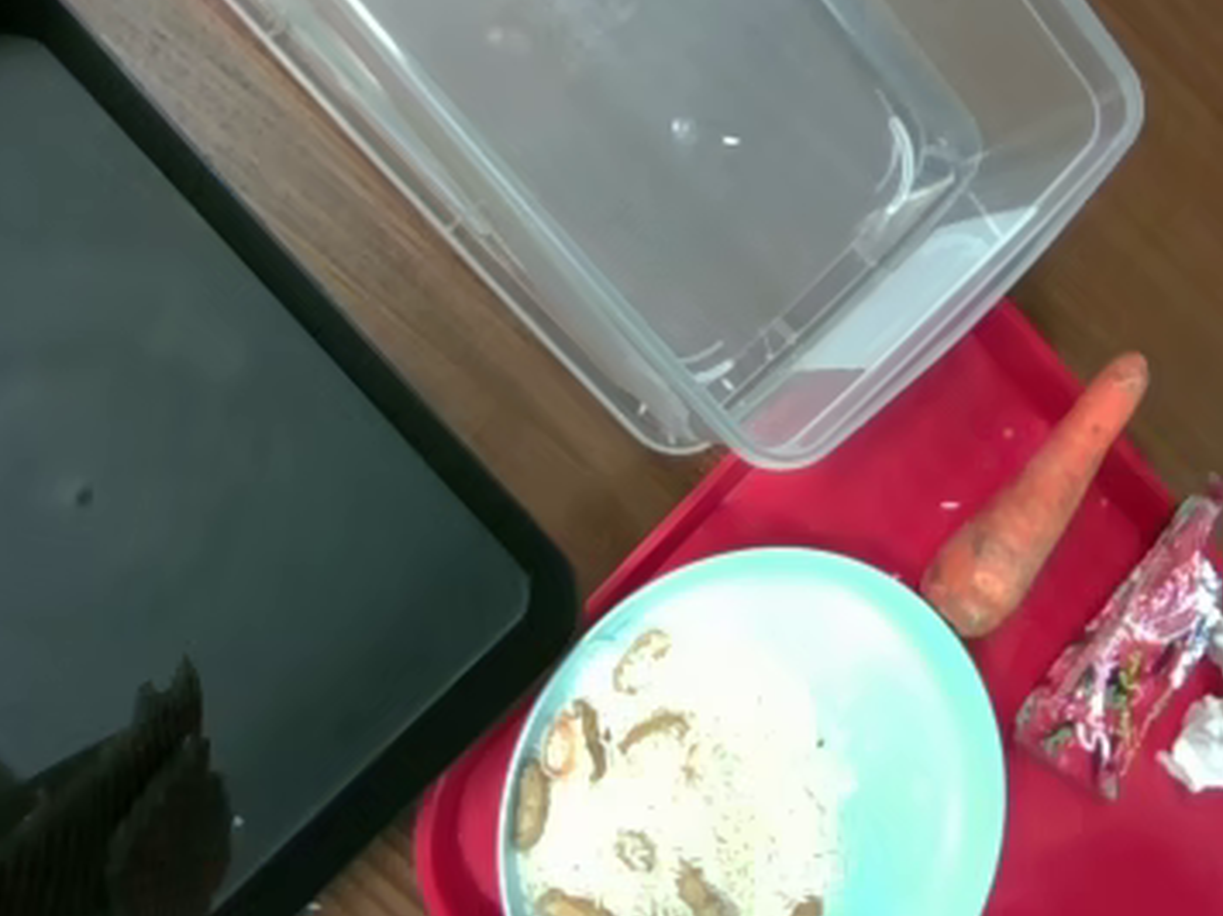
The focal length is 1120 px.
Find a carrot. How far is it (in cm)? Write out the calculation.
Position in the image: (997, 552)
Edge pixels: (945, 614), (1139, 399)
Apparent size = √((1139 − 945)² + (614 − 399)²) = 290 px
Physical size ≈ 11.5 cm
Distance = focal length × physical size ÷ apparent size = 1120 × 11.5 ÷ 290 = 44.4 cm
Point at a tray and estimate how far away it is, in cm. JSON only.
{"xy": [1142, 907], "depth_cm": 45.4}
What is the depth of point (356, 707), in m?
0.35
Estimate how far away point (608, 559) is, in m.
0.39
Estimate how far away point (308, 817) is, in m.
0.35
